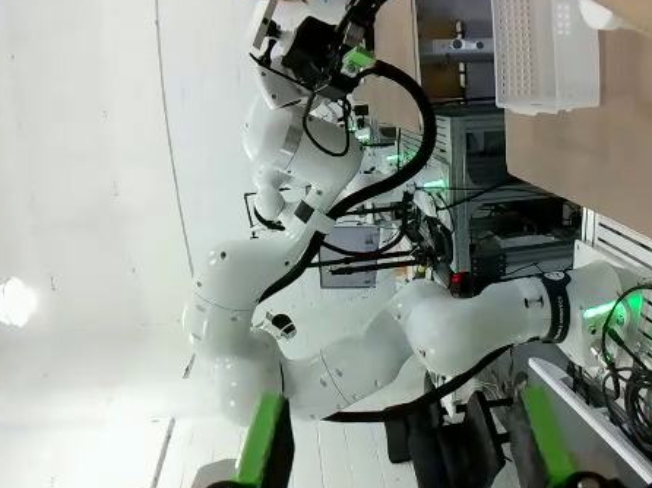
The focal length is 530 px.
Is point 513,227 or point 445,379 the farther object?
point 513,227

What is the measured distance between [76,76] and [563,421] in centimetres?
489.1

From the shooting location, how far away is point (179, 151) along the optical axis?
4768 millimetres

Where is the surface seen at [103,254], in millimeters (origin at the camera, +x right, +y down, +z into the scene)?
(-2195, 89, 4904)

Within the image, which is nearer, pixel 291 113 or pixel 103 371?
pixel 291 113

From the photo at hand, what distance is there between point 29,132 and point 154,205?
1.473 m

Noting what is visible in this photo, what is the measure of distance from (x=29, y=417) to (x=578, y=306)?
14.206ft

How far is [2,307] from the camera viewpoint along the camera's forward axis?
4434mm

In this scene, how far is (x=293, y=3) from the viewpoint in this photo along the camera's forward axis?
15.134 ft

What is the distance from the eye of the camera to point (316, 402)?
80.4cm

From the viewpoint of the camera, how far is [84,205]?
15.628 feet

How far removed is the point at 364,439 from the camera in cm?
336.4

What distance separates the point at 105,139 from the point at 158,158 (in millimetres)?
552

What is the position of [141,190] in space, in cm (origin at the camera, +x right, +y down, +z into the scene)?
(-175.5, -51.1, 480.9)

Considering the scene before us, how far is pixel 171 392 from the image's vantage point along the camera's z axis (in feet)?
13.484

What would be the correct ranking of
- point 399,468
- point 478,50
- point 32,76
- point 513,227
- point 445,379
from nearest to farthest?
point 445,379 → point 478,50 → point 513,227 → point 399,468 → point 32,76

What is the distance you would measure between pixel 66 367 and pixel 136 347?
734mm

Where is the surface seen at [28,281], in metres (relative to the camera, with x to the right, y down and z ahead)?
(-3.051, 0.342, 4.828)

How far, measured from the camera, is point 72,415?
3.809 metres

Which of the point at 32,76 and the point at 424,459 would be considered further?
the point at 32,76

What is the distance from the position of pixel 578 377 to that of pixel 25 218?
5147 millimetres

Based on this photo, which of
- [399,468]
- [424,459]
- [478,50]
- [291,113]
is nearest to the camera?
[291,113]

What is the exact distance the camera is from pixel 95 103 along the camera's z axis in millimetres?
4539
